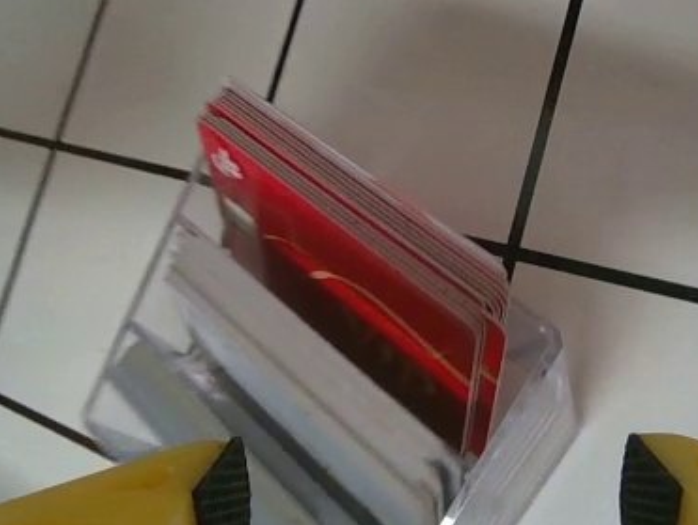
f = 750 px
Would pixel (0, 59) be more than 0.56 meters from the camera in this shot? no
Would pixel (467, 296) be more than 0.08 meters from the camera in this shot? yes
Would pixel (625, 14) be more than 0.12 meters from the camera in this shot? yes
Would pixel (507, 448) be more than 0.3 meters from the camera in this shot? no
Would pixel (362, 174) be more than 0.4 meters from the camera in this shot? no
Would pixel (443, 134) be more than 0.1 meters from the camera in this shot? yes
